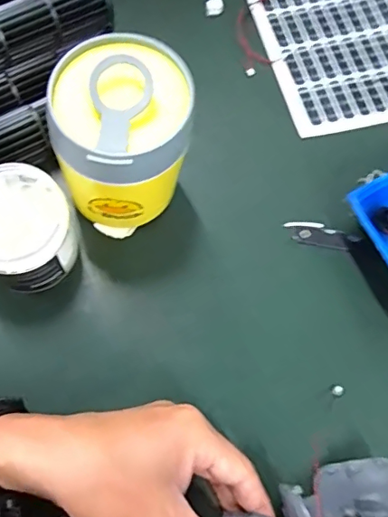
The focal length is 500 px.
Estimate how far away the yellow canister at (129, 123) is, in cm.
36.0
